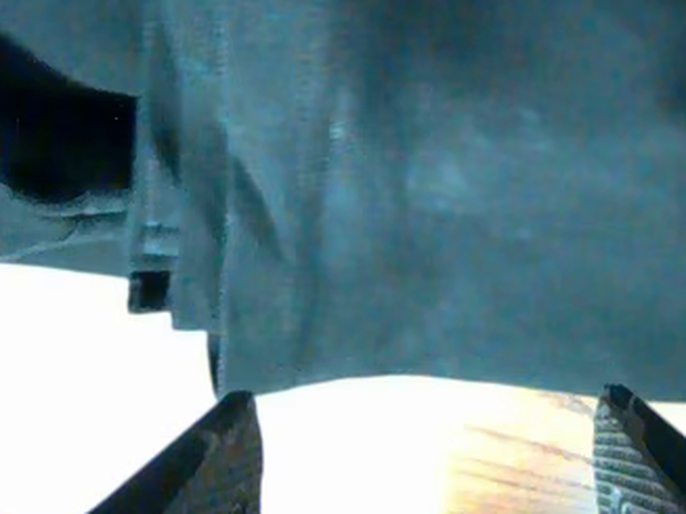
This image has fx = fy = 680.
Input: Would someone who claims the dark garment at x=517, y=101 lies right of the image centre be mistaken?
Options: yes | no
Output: no
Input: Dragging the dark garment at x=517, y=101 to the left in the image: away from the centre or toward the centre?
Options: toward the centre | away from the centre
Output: toward the centre
